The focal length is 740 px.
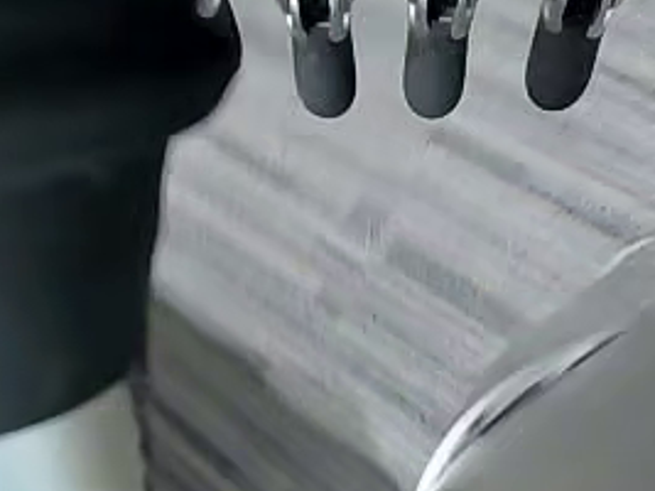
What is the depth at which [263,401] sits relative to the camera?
77.9 cm

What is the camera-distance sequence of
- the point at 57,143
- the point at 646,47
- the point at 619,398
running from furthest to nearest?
the point at 646,47
the point at 619,398
the point at 57,143

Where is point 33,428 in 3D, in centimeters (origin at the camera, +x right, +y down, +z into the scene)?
(-2.5, 1.6, 6.5)

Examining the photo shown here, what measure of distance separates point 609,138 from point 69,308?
0.600 m

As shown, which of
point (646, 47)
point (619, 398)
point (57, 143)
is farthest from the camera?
point (646, 47)

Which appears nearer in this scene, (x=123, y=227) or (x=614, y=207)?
(x=123, y=227)

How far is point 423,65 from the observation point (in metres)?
0.170

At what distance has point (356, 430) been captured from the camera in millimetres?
718

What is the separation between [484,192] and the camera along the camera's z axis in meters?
0.657

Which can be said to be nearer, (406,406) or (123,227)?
(123,227)

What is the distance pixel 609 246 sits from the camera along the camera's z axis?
0.594 m

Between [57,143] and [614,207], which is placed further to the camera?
[614,207]

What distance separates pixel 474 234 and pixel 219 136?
320mm

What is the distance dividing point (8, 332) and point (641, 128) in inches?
23.74

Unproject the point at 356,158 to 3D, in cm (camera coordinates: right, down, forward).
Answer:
(3.0, -8.5, 73.4)

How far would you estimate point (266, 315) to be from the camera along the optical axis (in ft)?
2.568

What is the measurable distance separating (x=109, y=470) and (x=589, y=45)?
0.123m

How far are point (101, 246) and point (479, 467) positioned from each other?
132 mm

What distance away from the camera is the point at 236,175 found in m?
0.813

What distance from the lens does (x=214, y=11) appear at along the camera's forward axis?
6.4 centimetres

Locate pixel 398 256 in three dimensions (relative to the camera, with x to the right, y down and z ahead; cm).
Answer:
(6.8, 1.1, 70.3)

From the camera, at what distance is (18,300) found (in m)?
0.061

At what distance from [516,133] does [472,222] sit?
0.284 feet
